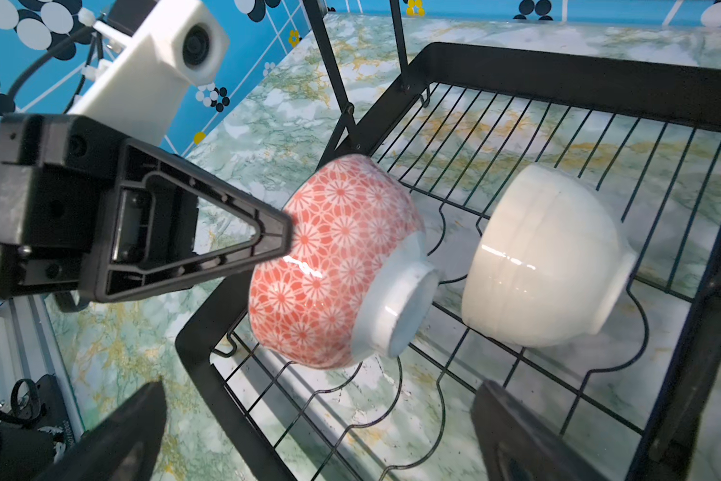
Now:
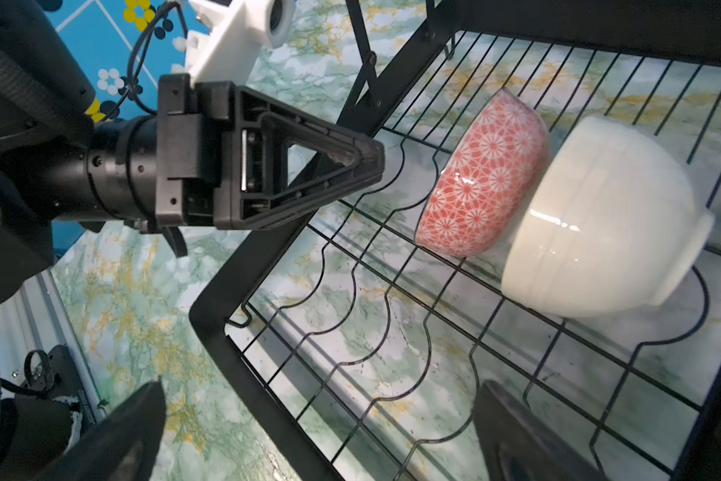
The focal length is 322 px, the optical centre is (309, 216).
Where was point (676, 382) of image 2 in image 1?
[626, 409]
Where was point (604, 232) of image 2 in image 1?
[541, 266]
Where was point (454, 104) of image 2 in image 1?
[428, 147]
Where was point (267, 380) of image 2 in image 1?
[248, 408]
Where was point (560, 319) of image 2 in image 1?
[519, 348]
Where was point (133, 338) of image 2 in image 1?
[121, 368]
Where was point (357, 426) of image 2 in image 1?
[331, 454]
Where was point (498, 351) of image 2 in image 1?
[464, 379]
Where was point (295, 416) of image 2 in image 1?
[273, 444]
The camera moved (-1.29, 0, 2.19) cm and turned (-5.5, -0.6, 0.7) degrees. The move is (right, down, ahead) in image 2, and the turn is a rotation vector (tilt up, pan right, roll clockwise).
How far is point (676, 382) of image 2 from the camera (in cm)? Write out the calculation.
Same point in image 1: (626, 409)
Lens distortion: small, but non-square pixels can throw off triangulation
Depth by eye ≈ 19.1 cm
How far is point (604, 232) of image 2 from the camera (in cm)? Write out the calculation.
Same point in image 1: (541, 266)
Lens distortion: small
Corrected for the turn = (541, 266) rotated by (5.5, 0.6, -0.7) degrees = (544, 232)
Shift in x = 544 - 604 = -60 px
Pixels from centre = 544 - 309 = 235 px
Depth = (focal length · move right - pixels from centre · move ahead) / shift = (322 · (-1.29) - 235 · 2.19) / (-60) = (-415.38 - 514.65) / (-60) = -930.03 / (-60) = 15.5 cm
